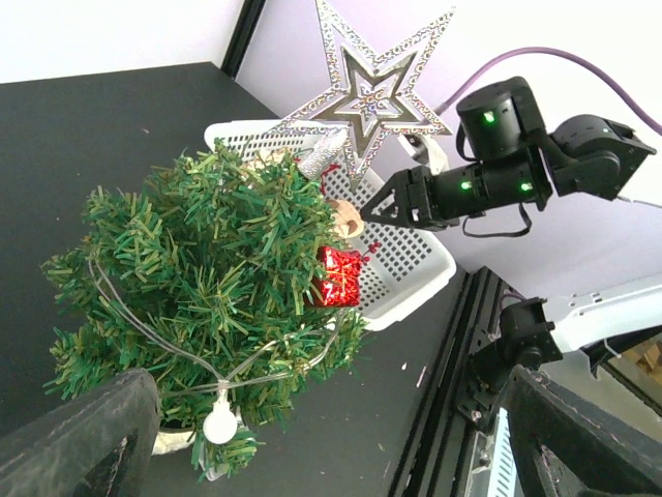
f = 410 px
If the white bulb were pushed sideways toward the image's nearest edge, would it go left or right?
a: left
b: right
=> a: left
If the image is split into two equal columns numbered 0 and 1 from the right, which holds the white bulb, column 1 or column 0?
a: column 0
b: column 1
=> b: column 1
